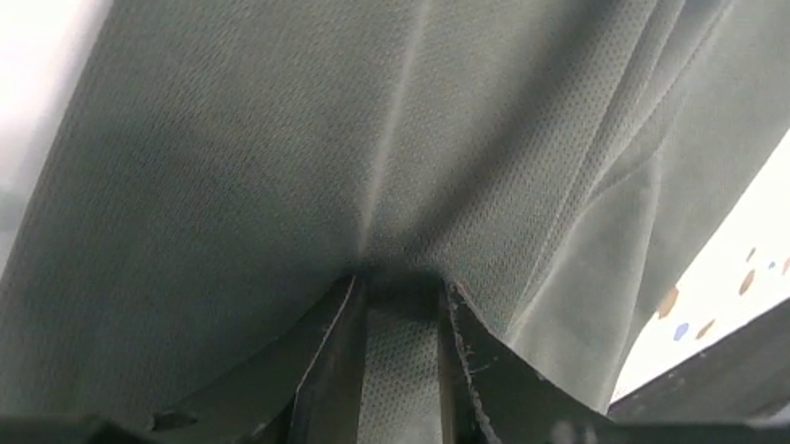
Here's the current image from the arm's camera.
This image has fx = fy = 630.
* **the grey cloth near column 485, row 39 depth from viewpoint:** 0.14 m.
* **the grey cloth near column 485, row 39 sideways correction:** Right by 0.02 m.
